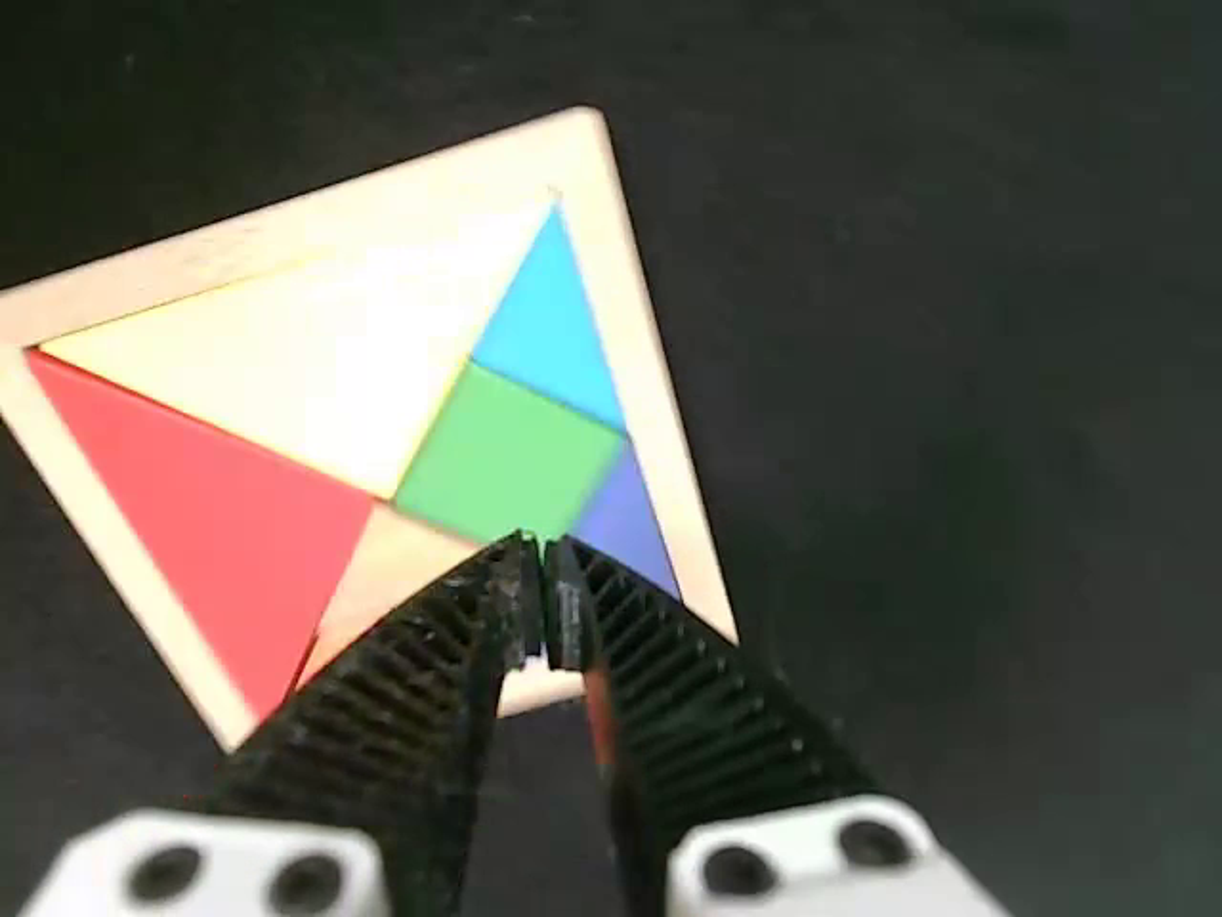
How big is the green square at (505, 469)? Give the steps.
Real size ≈ 3.8 cm
Edges: (431, 432), (581, 507)
Size in the image = √((581 - 431)² + (507 - 432)²) = 168 px
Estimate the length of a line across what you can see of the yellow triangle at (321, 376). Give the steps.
Real size ≈ 4.6 cm
Edges: (293, 268), (350, 482)
Size in the image = √((350 - 293)² + (482 - 268)²) = 221 px
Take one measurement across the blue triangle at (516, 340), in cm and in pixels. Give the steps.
Real size ≈ 2.5 cm
Edges: (474, 354), (591, 318)
Size in the image = √((591 - 474)² + (354 - 318)²) = 122 px
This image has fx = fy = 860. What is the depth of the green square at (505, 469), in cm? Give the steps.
Depth = focal length × real size / size in the image = 860 × 3.8 / 168 = 19.5 cm
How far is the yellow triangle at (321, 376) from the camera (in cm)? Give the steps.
Depth = focal length × real size / size in the image = 860 × 4.6 / 221 = 17.9 cm
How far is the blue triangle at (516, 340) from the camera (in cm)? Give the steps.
Depth = focal length × real size / size in the image = 860 × 2.5 / 122 = 17.6 cm
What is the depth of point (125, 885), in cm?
7.1
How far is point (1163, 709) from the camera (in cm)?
25.9
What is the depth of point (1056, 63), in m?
0.176
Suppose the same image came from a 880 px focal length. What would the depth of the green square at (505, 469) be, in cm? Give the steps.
Depth = focal length × real size / size in the image = 880 × 3.8 / 168 = 19.9 cm
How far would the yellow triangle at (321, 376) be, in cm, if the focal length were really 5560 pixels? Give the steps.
Depth = focal length × real size / size in the image = 5560 × 4.6 / 221 = 115.7 cm
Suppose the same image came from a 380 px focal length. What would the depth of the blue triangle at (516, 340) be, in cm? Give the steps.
Depth = focal length × real size / size in the image = 380 × 2.5 / 122 = 7.8 cm
